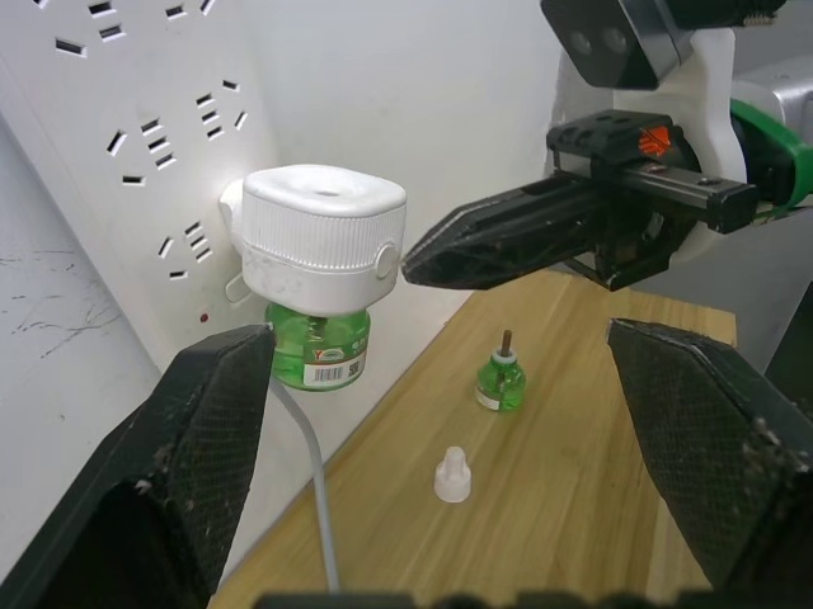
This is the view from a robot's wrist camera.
Operator: Range to the bottle @ <320, 355>?
(1) 7.3 inches
(2) 14.3 inches
Robot: (1) 7.3 inches
Operator: Range to the small white cap @ <452, 475>?
(1) 7.9 inches
(2) 14.2 inches
Robot: (2) 14.2 inches
Operator: Hey, how wide's the small white cap @ <452, 475>?
(1) 1.0 inches
(2) 0.5 inches
Robot: (1) 1.0 inches
Operator: Now find how far the small white cap @ <452, 475> is from the bottle @ <320, 355>.
(1) 4.3 inches
(2) 16.2 inches
(3) 8.4 inches
(4) 31.4 inches
Robot: (3) 8.4 inches
